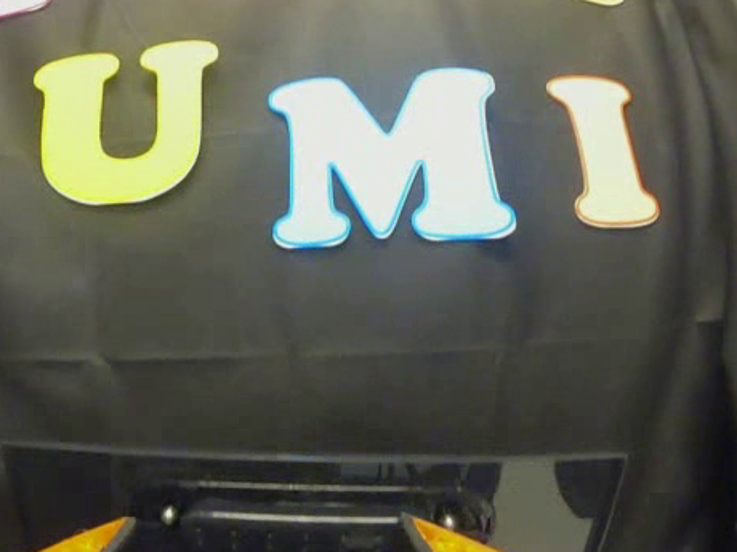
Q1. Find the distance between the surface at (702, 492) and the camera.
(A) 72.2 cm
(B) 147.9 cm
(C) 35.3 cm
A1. A

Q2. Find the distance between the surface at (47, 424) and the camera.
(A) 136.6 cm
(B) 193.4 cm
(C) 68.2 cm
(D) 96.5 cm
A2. C

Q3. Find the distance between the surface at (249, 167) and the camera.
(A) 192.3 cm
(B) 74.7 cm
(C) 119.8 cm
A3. B

